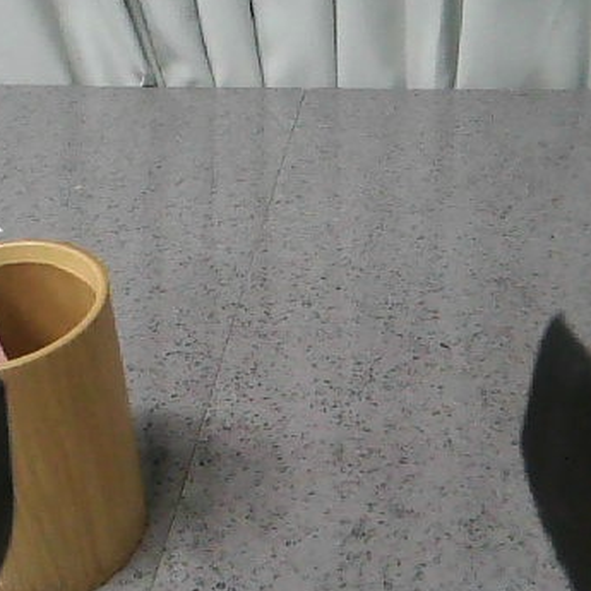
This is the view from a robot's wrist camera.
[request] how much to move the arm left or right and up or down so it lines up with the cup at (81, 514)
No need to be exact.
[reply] 69 mm left / 168 mm down
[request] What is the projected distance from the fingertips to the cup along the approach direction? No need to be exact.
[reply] 173 mm
